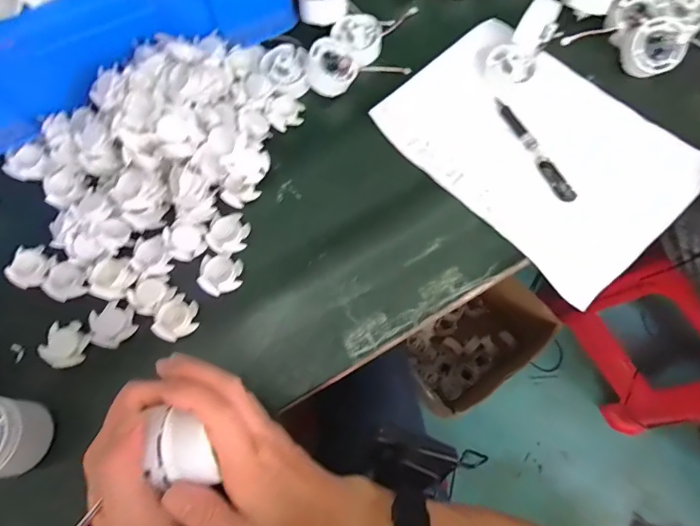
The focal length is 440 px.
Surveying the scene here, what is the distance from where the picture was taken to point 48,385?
400mm

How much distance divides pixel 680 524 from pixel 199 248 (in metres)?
1.263

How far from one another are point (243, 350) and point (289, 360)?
1.81 inches

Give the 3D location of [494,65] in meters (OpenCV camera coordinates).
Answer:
(0.158, -0.216, 0.480)

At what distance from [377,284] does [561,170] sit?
0.227 m

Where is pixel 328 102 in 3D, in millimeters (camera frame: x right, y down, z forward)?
(-25, -185, 504)

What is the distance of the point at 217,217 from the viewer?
43.9 centimetres

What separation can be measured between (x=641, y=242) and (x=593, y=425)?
2.621ft

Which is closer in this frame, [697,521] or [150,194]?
[150,194]

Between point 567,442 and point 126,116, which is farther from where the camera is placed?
point 567,442

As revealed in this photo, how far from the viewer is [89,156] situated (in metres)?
0.423

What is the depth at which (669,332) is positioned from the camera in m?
1.069

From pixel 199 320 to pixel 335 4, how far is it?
0.383m

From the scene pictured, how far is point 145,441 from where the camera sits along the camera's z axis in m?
0.252

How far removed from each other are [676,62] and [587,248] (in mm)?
232

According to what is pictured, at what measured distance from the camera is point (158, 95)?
40.3 centimetres

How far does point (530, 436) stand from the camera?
3.441 ft

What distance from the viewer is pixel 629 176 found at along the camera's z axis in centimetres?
44.9

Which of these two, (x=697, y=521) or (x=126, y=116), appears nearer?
(x=126, y=116)

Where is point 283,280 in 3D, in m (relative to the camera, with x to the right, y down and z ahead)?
(-0.065, 0.017, 0.425)

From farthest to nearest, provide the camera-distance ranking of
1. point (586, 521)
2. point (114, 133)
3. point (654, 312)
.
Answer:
point (654, 312) > point (586, 521) > point (114, 133)

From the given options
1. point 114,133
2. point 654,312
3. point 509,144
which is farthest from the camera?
point 654,312

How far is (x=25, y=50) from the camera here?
0.382m
